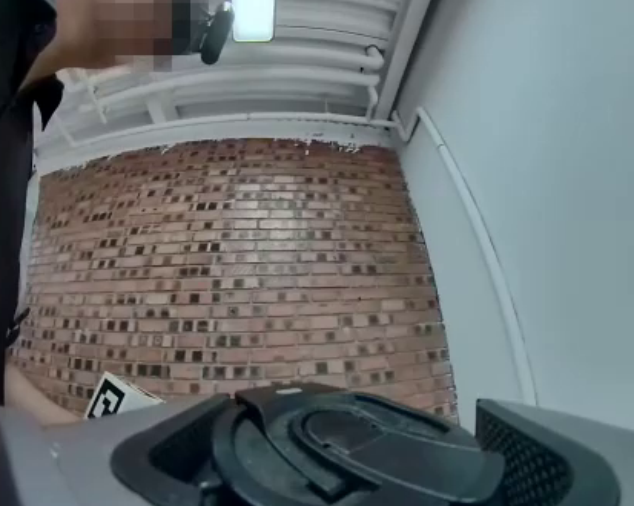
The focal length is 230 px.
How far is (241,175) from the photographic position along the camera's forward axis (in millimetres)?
1262

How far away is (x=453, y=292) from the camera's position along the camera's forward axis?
85.5cm

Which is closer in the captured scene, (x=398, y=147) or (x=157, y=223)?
(x=157, y=223)

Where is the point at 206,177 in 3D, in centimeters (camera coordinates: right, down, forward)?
(-61.4, -42.7, 125.1)

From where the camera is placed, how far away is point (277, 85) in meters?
1.53

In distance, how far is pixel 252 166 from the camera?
1.30m

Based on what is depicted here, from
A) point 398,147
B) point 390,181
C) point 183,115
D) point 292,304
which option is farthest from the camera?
point 183,115

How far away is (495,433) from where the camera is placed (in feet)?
0.19

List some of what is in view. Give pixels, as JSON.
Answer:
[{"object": "round black lid", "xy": [355, 492]}]

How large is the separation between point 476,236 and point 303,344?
77.2 cm

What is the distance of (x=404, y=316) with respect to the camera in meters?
0.92

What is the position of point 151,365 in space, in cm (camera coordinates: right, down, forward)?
(-67.4, 42.0, 77.4)

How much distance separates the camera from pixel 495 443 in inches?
2.19

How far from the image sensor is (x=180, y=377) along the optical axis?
762mm

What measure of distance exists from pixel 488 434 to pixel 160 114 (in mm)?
2092

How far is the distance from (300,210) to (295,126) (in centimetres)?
72.2

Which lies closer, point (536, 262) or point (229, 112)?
point (536, 262)

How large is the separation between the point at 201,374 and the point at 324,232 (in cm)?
79.9
